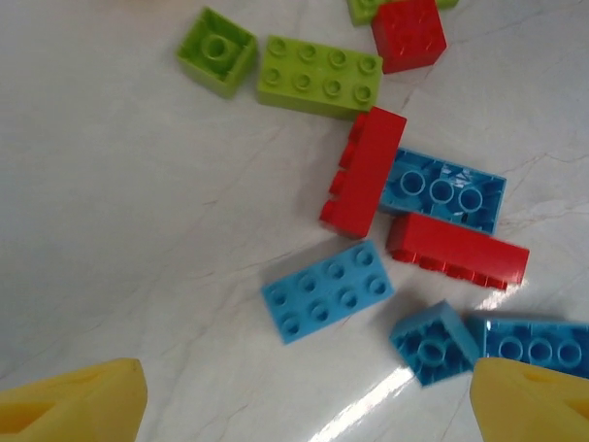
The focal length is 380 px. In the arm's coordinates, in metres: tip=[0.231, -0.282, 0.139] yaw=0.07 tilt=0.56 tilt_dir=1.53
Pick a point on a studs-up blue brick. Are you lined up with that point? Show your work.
Studs-up blue brick: pixel (347, 282)
Where the gripper would land: (292, 324)
Gap right in the picture ≈ 0.028 m
Gap up in the picture ≈ 0.021 m
Picture right, in the arm's axes = (cos(yaw), sin(yaw)) = (cos(0.07), sin(0.07)) = (0.998, 0.070)
Picture up, in the arm's axes = (-sin(yaw), cos(yaw)) = (-0.070, 0.998)
Move = gap right × picture right + gap up × picture up = 0.028 × (0.998, 0.070) + 0.021 × (-0.070, 0.998) = (0.026, 0.023) m
New position = tip + move = (0.231, -0.282) + (0.026, 0.023) = (0.257, -0.259) m
Distance to move = √(0.026² + 0.023²) = 0.035 m
Lined up (within 0.02 m)? 0.035 ≥ 0.02, so no
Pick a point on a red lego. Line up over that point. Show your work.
Red lego: pixel (367, 157)
Where the gripper would land: (292, 324)
Gap right in the picture ≈ 0.036 m
Gap up in the picture ≈ 0.082 m
Picture right, in the arm's axes = (cos(yaw), sin(yaw)) = (cos(0.07), sin(0.07)) = (0.998, 0.070)
Picture up, in the arm's axes = (-sin(yaw), cos(yaw)) = (-0.070, 0.998)
Move = gap right × picture right + gap up × picture up = 0.036 × (0.998, 0.070) + 0.082 × (-0.070, 0.998) = (0.030, 0.084) m
New position = tip + move = (0.231, -0.282) + (0.030, 0.084) = (0.261, -0.198) m
Distance to move = √(0.030² + 0.084²) = 0.089 m
Lined up before the move (within 0.02 m)? 0.089 ≥ 0.02, so no
